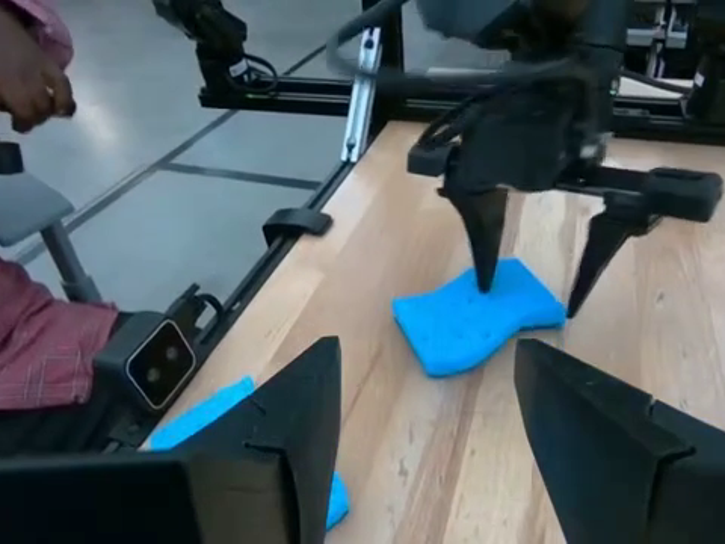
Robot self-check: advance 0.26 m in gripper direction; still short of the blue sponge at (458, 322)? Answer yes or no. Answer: No.
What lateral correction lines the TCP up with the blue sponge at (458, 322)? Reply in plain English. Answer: The lateral move that lines the hand up with the blue sponge at (458, 322) is 0.035 m to the right.
